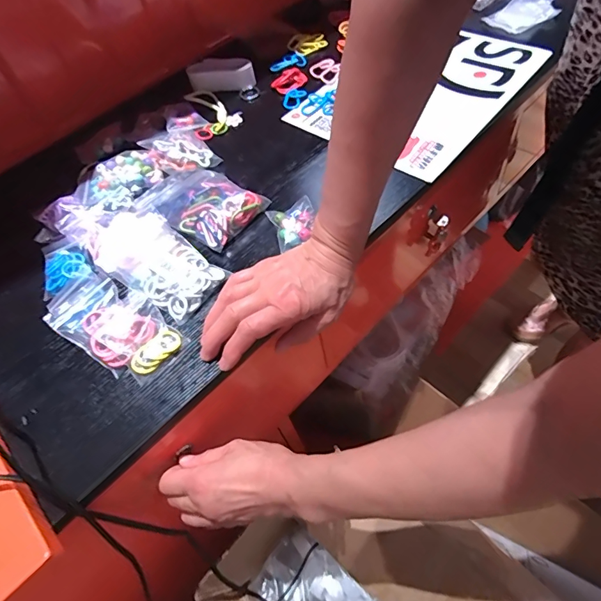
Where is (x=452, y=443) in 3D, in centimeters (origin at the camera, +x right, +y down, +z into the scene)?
(10.3, 9.6, 28.0)

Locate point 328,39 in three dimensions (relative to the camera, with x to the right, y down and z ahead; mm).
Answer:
(48, -426, 690)

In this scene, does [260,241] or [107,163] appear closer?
[260,241]

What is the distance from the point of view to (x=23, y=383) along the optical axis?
414 millimetres

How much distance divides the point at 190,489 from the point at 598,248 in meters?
0.546

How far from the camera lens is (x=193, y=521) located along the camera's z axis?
38.9 cm

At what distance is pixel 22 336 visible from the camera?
44.6cm

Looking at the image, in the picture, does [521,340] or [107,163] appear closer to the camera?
[107,163]

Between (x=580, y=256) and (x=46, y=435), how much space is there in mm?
665

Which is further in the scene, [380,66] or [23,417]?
[23,417]

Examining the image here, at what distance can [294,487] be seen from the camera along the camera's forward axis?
1.112ft

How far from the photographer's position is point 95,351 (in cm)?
40.7

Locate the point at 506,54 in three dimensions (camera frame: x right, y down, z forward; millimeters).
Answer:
(298, -356, 600)

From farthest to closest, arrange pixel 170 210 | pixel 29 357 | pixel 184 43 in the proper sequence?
pixel 184 43 > pixel 170 210 > pixel 29 357

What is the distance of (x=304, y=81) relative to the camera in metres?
0.635

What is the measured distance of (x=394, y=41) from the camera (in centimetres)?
27.4

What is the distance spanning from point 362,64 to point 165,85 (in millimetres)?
529

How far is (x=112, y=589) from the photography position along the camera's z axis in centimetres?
45.9

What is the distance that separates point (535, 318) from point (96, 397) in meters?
1.108

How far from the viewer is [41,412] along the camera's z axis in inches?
15.57

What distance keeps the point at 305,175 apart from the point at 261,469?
1.129 ft

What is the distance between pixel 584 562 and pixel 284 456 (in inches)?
22.47

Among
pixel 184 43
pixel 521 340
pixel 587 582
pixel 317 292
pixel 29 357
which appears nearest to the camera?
pixel 317 292
